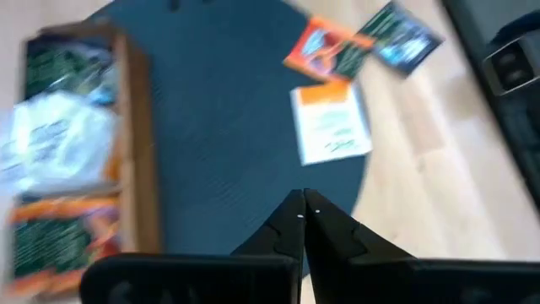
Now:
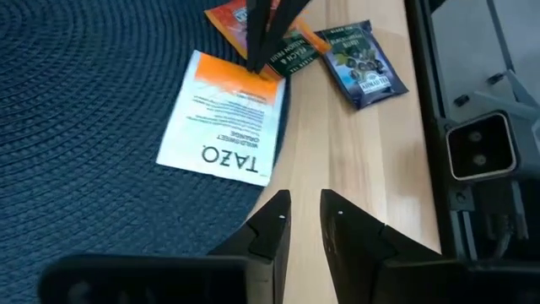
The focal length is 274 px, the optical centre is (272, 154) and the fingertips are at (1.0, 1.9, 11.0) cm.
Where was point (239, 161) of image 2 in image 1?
[346, 145]
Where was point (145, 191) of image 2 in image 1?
[305, 180]
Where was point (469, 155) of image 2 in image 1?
[507, 73]
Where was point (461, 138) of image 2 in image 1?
[496, 62]
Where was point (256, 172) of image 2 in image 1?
[359, 147]
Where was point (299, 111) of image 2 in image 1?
[369, 96]
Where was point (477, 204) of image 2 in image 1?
[528, 100]
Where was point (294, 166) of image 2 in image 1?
[380, 133]
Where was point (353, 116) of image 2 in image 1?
[406, 80]
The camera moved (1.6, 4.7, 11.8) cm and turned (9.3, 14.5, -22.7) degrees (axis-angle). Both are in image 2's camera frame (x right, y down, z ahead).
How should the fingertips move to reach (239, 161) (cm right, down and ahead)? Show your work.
Same point in image 1: (346, 145)
Lens distortion: small
Corrected for the turn = (346, 145) rotated by (-9.3, -14.5, 22.7) degrees = (266, 204)
Parallax in y = 204 - 161 = 43 px
Pixels from centre = 204 - 154 = 50 px
Depth = (focal length × move down - pixels from centre × move ahead) / parallax = (274 × 4.7 - 50 × 11.8) / 43 = (1287.8 - 590) / 43 = 697.8 / 43 = 16.2 cm
Right of the camera = (x - centre x) × depth / focal length = (239 - 272) × 16.2 / 274 = -2.0 cm
Down from the camera = (y - centre y) × depth / focal length = (161 - 154) × 16.2 / 274 = 0.4 cm
Offset = (right, down, depth) - fingertips = (-2.0, 0.4, 16.2) - (1.0, 1.9, 11.0) = (-3.0, -1.5, 5.2) cm
Is that point where the fingertips would close? no
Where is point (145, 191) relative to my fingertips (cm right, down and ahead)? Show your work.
Same point in image 1: (305, 180)
Lens distortion: small
Corrected for the turn = (305, 180) rotated by (-9.3, -14.5, 22.7) degrees = (215, 223)
Parallax in x = 215 - 145 = 70 px
Pixels from centre = 215 - 272 = -57 px
Depth = (focal length × move right - pixels from centre × move ahead) / parallax = (274 × 1.6 - (-57) × 11.8) / 70 = (438.4 - (-672.6)) / 70 = 1111 / 70 = 15.9 cm
Right of the camera = (x - centre x) × depth / focal length = (145 - 272) × 15.9 / 274 = -7.4 cm
Down from the camera = (y - centre y) × depth / focal length = (191 - 154) × 15.9 / 274 = 2.1 cm
Offset = (right, down, depth) - fingertips = (-7.4, 2.1, 15.9) - (1.0, 1.9, 11.0) = (-8.4, 0.2, 4.9) cm
Is that point where the fingertips would close? no
